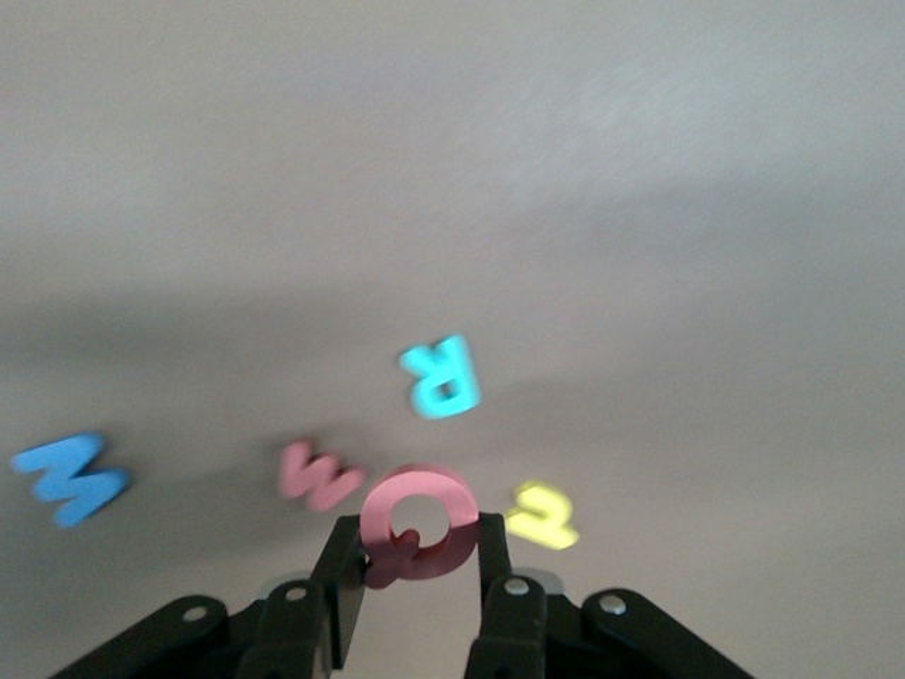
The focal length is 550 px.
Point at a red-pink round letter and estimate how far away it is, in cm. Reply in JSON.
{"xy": [398, 555], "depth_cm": 14.8}
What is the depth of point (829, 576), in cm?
29.1
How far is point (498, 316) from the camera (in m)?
0.246
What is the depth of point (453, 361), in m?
0.241
